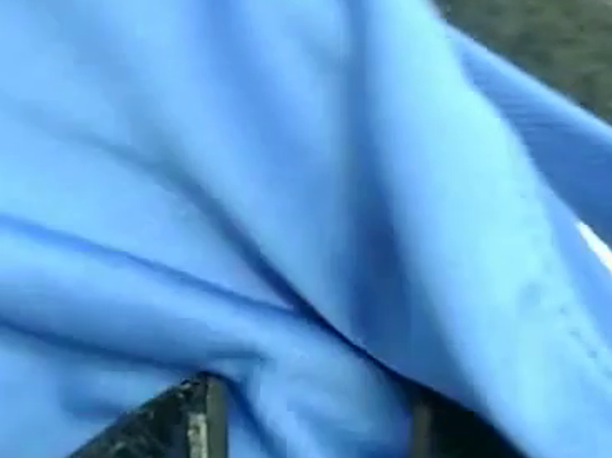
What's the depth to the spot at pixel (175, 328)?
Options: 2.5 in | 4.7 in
4.7 in
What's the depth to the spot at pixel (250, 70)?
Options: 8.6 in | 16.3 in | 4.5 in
4.5 in
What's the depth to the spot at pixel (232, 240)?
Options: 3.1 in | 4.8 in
4.8 in
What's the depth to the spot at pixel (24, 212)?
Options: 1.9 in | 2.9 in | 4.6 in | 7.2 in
4.6 in
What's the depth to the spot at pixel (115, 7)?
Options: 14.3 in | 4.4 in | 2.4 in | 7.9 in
4.4 in
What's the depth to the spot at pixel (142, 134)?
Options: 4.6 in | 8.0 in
4.6 in
